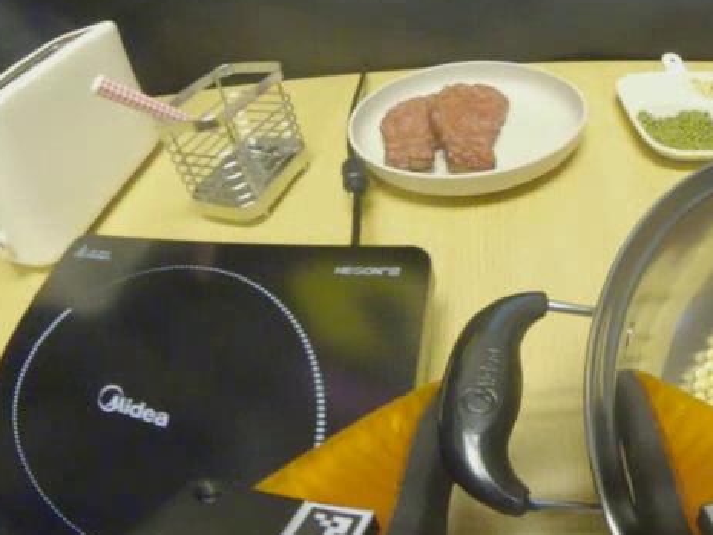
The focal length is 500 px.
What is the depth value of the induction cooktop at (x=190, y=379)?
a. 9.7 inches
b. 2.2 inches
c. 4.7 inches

a. 9.7 inches

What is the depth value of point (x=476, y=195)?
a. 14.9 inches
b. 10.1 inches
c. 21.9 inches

a. 14.9 inches

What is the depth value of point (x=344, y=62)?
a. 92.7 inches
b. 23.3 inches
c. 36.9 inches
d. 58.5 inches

b. 23.3 inches

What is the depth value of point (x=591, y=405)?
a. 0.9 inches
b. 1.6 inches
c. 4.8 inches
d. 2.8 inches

c. 4.8 inches

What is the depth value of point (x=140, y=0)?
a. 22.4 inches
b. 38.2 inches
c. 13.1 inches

a. 22.4 inches

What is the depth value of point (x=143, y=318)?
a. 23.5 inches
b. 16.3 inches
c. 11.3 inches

c. 11.3 inches

